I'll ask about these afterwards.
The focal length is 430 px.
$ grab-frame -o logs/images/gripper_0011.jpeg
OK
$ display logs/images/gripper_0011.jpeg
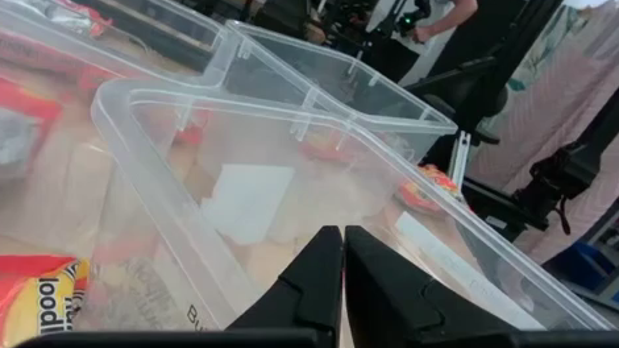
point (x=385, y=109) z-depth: 58.2 centimetres
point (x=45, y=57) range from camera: 21.2 centimetres
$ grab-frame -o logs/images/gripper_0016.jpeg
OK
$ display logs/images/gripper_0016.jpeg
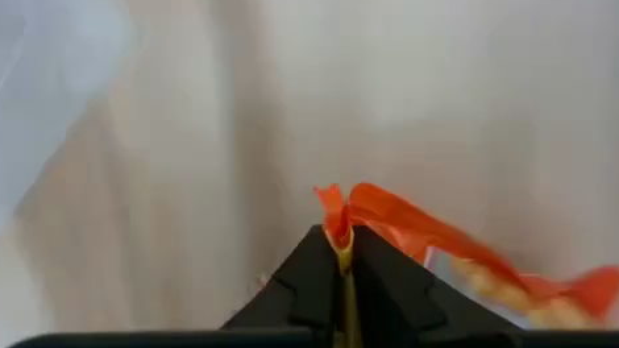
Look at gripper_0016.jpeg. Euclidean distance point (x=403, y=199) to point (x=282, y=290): 10.2 centimetres
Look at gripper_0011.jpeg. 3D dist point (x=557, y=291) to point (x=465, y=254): 5.6 centimetres
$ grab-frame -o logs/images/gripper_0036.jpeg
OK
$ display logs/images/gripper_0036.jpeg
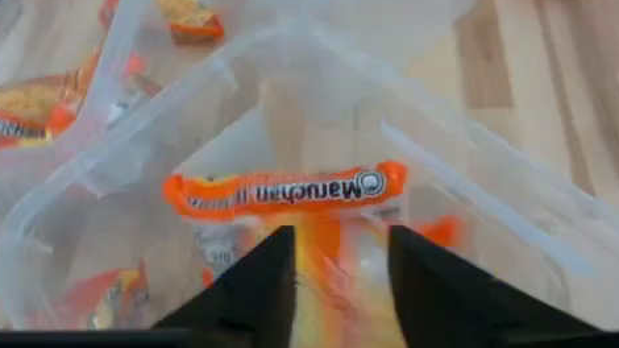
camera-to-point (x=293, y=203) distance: 23.7 centimetres
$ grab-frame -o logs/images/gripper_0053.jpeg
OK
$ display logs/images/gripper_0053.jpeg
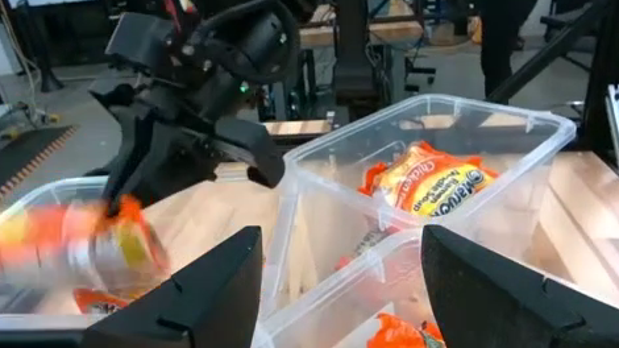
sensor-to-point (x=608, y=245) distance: 49.1 centimetres
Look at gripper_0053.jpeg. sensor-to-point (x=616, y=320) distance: 6.2 centimetres
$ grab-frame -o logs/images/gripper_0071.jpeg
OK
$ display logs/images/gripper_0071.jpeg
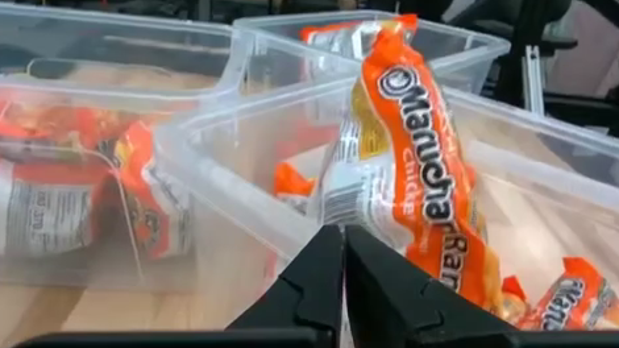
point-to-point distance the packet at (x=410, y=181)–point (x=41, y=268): 27.7 centimetres
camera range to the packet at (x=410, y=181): 14.4 centimetres
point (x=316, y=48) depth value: 34.7 centimetres
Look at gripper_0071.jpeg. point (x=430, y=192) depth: 14.0 centimetres
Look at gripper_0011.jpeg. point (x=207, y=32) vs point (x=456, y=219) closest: point (x=456, y=219)
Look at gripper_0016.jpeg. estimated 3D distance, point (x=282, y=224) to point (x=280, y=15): 8.0 centimetres
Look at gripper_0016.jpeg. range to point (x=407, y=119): 16.3 centimetres
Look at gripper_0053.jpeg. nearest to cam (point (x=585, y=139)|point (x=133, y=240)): point (x=133, y=240)
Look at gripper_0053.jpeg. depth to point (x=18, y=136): 362.2 centimetres
